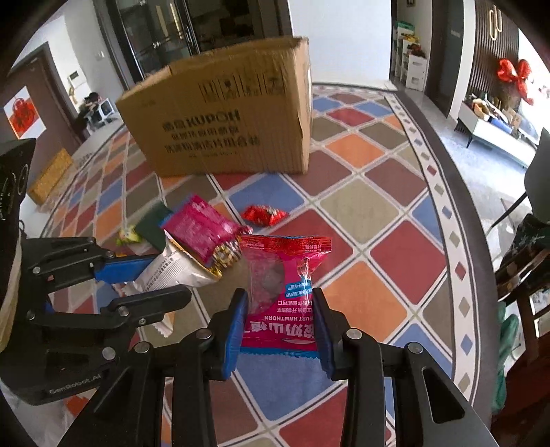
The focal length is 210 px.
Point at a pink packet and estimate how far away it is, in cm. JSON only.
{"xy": [279, 320], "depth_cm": 9.8}
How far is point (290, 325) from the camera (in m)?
0.096
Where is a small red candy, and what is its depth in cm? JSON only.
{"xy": [260, 215], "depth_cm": 20.5}
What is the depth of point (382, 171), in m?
0.237
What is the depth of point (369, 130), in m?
0.292
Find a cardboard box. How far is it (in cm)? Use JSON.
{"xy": [232, 109], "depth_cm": 17.8}
